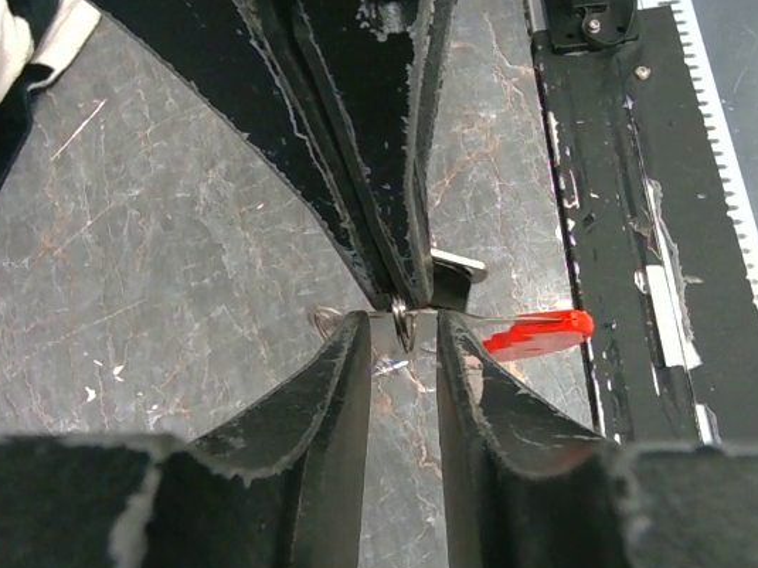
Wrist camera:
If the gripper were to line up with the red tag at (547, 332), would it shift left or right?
right
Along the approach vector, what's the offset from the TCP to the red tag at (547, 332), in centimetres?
1.5
